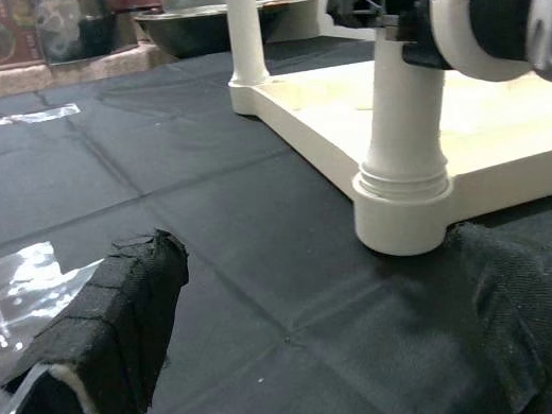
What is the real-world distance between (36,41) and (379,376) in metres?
1.149

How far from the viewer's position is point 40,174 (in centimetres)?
40.0

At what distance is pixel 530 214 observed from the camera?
262 mm

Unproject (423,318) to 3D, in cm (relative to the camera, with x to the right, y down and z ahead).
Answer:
(7.0, 5.3, 20.1)

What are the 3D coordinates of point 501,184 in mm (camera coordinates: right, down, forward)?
(136, -14, 252)

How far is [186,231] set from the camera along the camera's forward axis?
0.290m

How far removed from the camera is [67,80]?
1.073 m

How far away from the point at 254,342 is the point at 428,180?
0.121 metres

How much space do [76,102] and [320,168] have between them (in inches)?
17.61

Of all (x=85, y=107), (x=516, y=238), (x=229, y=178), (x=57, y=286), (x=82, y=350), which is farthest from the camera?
(x=85, y=107)

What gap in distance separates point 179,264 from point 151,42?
1228mm

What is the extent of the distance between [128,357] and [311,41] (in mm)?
969

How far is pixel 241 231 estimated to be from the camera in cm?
28.4

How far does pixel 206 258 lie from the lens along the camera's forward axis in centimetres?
26.0

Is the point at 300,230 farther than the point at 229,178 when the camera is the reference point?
No

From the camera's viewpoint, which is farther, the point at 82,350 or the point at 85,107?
the point at 85,107

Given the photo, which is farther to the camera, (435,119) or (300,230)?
(300,230)

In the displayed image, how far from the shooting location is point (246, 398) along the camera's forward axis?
172mm

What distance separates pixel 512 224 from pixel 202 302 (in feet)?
0.611

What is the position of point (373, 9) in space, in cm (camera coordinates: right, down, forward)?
(4.2, -8.6, 18.5)

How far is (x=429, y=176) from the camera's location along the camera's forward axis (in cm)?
22.3

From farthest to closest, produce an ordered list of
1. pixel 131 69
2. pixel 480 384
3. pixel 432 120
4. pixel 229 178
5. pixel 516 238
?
pixel 131 69 → pixel 229 178 → pixel 432 120 → pixel 480 384 → pixel 516 238

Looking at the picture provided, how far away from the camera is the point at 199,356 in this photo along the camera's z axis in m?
0.194
